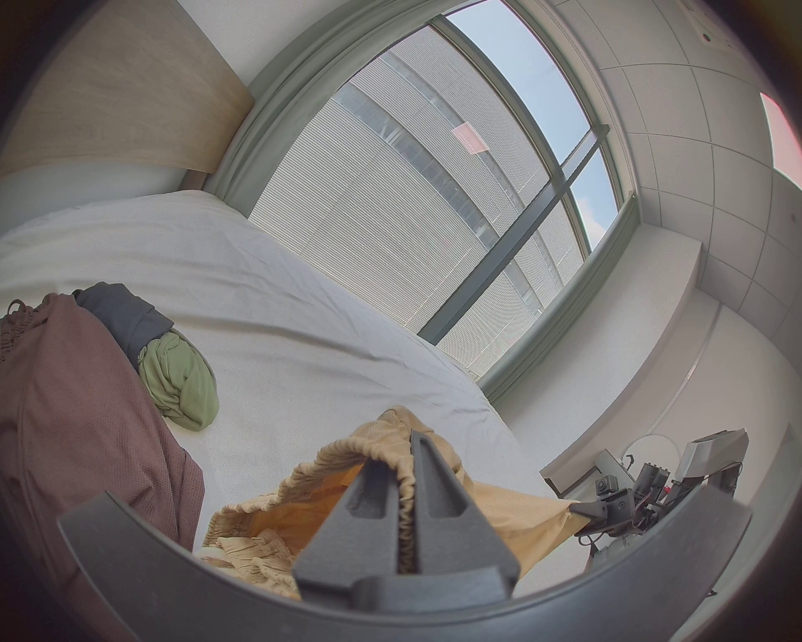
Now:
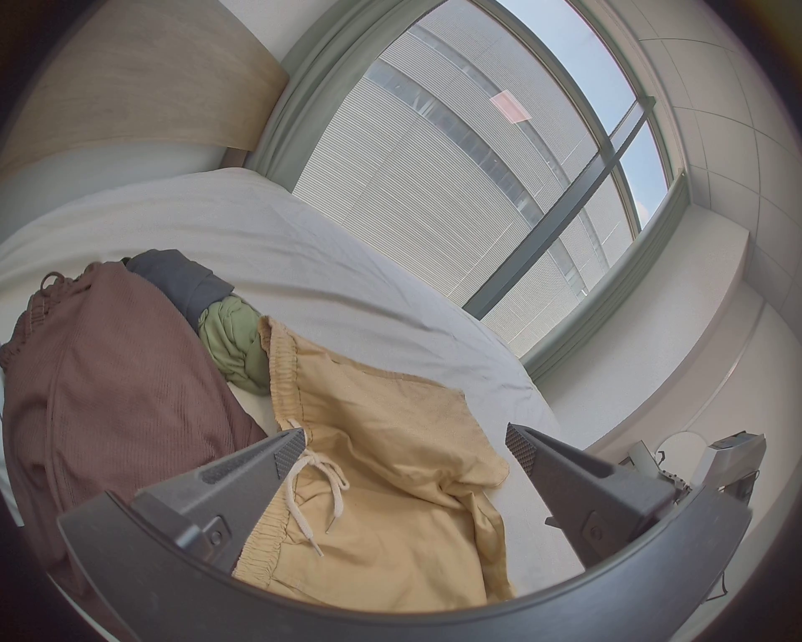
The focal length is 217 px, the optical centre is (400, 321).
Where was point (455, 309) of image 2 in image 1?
[408, 336]
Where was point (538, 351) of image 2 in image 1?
[497, 370]
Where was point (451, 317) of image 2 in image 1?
[403, 344]
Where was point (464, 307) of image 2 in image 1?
[419, 333]
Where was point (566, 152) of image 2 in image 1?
[523, 180]
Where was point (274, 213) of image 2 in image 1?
[225, 241]
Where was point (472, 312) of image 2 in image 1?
[427, 337]
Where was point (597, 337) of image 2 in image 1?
[552, 354]
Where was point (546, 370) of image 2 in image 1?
[505, 389]
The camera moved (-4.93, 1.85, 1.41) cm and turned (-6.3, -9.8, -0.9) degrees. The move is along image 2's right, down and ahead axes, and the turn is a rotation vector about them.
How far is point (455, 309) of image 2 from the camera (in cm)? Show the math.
Match in image 1: (408, 336)
Lens distortion: small
Corrected for the turn = (408, 336) rotated by (6.3, 9.8, 0.9) degrees = (446, 313)
Disparity in x = 446 − 455 = -9 px, too small to triangulate
Depth by eye ≈ 119.1 cm
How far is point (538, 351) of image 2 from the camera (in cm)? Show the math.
Match in image 1: (497, 370)
Lens distortion: too large to triangulate
Depth by eye ≈ 160.8 cm
